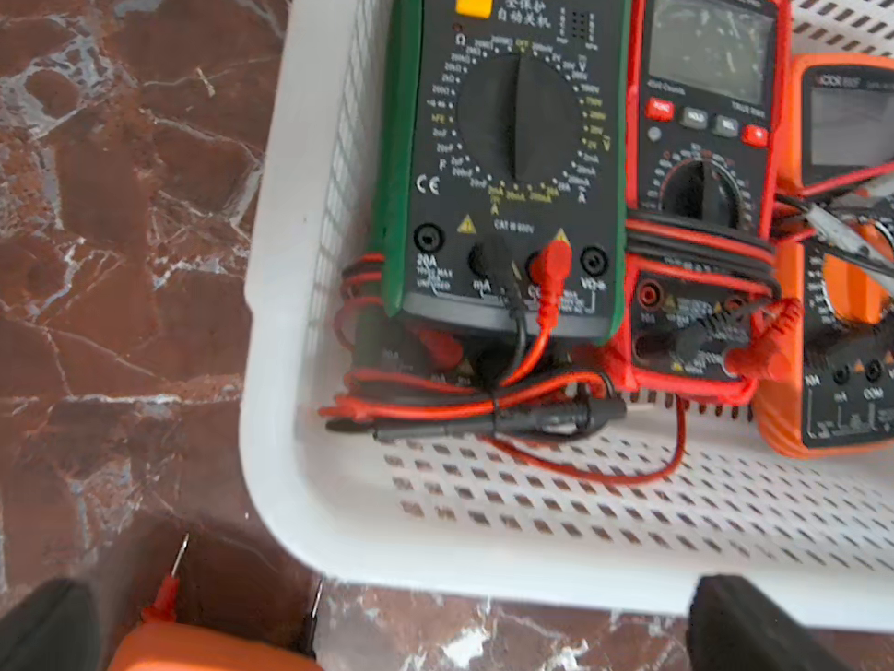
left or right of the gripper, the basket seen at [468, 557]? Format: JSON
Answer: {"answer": "right"}
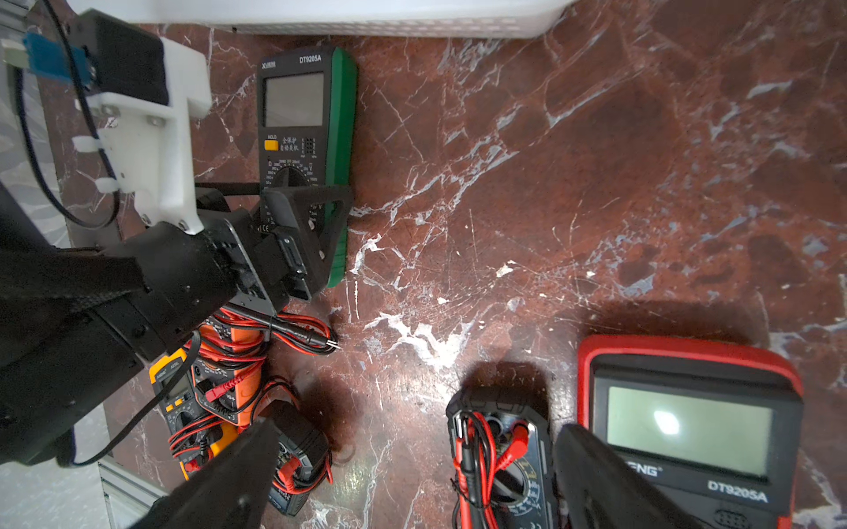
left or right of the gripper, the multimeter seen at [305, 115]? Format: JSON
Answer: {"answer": "left"}
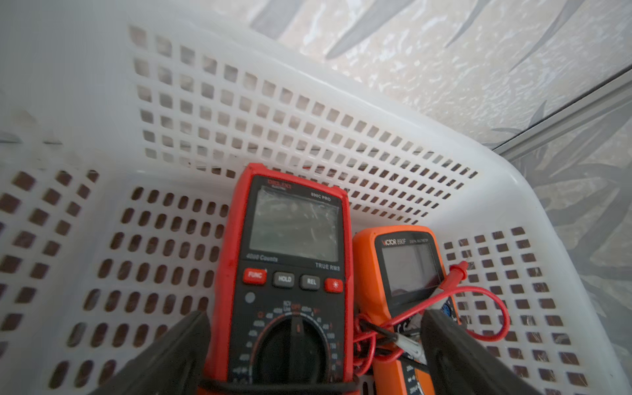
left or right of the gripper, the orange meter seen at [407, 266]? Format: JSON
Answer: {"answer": "right"}
